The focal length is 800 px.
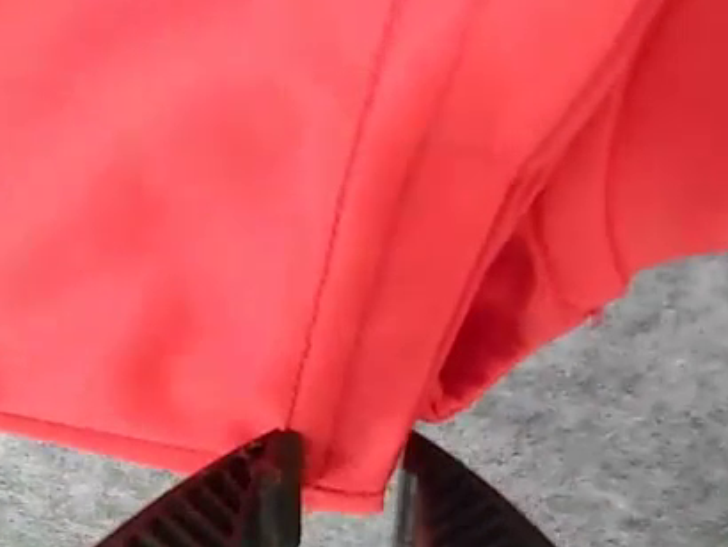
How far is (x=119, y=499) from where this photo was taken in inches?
8.02

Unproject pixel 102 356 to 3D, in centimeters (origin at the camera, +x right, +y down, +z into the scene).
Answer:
(-4.9, 1.6, 15.0)

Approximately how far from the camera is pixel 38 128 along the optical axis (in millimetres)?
129

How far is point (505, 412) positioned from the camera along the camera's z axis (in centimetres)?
16.8

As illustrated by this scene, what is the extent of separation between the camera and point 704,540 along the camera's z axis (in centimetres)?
19.0

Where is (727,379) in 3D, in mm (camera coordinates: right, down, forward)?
(71, 21, 156)

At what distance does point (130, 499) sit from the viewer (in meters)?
0.203

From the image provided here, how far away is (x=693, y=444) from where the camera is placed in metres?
0.168

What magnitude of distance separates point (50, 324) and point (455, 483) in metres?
0.082

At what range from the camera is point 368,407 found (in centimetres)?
13.2

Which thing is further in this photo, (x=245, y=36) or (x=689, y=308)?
(x=689, y=308)

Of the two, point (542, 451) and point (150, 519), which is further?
point (542, 451)

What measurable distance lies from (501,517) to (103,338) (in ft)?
0.268

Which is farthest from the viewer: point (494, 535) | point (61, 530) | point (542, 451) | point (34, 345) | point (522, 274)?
point (61, 530)

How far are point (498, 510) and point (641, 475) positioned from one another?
8.2 cm

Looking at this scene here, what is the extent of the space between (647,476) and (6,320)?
0.451 ft

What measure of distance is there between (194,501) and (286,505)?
0.016 meters

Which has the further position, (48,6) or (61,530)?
(61,530)

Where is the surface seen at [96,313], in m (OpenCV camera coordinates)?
(-0.049, 0.007, 0.146)

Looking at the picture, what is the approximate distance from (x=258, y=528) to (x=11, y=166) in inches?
2.83

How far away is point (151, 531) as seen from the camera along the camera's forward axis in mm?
101

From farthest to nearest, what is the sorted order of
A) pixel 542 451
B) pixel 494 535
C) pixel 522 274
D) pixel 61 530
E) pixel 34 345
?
pixel 61 530 → pixel 542 451 → pixel 34 345 → pixel 522 274 → pixel 494 535

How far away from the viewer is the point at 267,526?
117mm
